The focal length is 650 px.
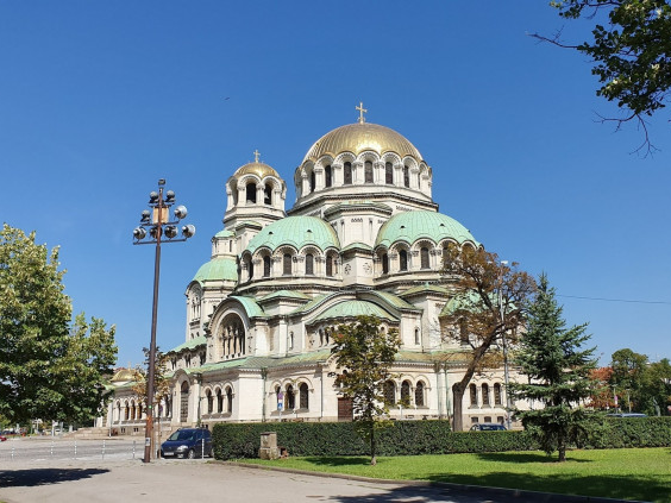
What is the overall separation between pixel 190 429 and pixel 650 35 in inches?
1036

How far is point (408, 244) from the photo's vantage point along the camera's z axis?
167ft

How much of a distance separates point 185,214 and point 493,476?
15.1 metres

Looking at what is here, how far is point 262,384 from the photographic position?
46928mm

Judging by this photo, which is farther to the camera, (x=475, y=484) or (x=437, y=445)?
(x=437, y=445)

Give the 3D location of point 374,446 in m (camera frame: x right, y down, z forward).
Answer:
(1.34, 6.78, 22.79)

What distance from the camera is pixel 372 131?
59.2m

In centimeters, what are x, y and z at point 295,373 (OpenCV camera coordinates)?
(-275, 844, 4501)

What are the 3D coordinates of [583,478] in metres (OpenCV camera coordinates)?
(6.48, 5.94, 17.26)

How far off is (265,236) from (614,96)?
4429 cm

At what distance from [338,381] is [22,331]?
1120 centimetres

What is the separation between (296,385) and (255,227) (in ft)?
76.1

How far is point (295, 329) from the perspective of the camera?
4873cm

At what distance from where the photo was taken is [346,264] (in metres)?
53.3

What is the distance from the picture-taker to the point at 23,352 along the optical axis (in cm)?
1881

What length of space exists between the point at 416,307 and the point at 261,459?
83.5ft

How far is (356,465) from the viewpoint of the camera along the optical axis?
72.9ft

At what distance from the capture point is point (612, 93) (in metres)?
11.0

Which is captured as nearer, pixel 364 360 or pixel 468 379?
pixel 364 360

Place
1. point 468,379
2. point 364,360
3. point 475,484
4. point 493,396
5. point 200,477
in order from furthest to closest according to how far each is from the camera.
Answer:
point 493,396
point 468,379
point 364,360
point 200,477
point 475,484

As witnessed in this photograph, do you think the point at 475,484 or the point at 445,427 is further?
the point at 445,427

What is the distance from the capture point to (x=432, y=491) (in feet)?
52.4

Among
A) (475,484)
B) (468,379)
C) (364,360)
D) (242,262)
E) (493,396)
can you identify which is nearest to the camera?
(475,484)
